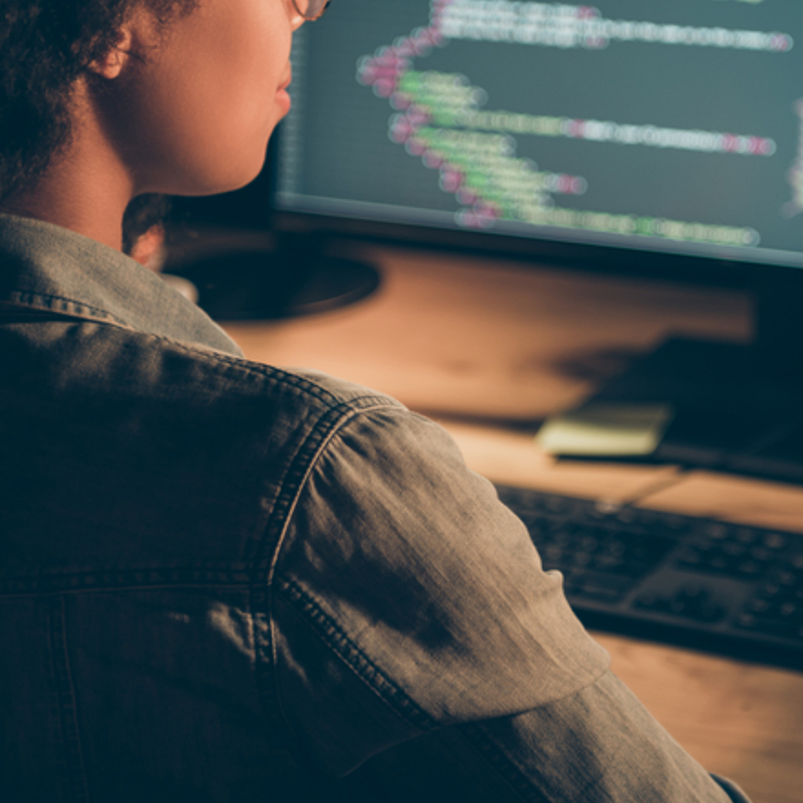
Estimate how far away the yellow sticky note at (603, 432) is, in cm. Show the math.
Edges: (539, 429), (665, 429)
True size: about 9.0 cm
Size in pixels = 665 - 539 = 126 px
Focal length: about 1500 px
Distance from the camera = focal length * true size / size in pixels = 1500 * 9.0 / 126 = 107.1 cm
